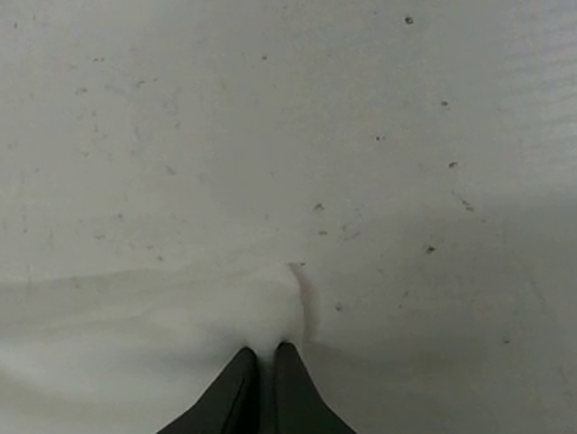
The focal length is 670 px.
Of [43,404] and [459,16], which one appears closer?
[459,16]

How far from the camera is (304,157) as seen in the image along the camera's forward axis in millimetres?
151

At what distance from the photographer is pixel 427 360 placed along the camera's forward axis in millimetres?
139

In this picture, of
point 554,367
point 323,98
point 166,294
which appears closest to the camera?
point 554,367

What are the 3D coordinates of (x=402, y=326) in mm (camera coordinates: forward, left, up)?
(141, -25, -24)

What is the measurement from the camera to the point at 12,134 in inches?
7.74

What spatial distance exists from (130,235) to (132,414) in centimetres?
4.8

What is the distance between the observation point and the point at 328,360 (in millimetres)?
150

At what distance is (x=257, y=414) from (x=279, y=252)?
0.132 feet

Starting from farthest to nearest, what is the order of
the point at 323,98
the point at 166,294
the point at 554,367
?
the point at 166,294 → the point at 323,98 → the point at 554,367

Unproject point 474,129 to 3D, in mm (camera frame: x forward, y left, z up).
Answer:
(132, -37, 17)

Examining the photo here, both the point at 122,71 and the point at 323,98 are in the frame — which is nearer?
the point at 323,98

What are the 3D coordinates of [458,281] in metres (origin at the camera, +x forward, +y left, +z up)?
(0.135, -0.035, -0.013)

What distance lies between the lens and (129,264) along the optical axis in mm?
177

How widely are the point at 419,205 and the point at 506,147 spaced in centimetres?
2.1

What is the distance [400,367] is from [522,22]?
0.240ft

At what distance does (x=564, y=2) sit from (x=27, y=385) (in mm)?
149

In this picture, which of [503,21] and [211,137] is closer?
[503,21]

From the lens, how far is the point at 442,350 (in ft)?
0.450

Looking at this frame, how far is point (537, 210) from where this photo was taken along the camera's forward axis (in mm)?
127

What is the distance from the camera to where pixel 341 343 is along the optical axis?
0.487 ft

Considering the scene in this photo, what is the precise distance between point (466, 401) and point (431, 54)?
0.233 feet

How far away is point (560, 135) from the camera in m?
0.125
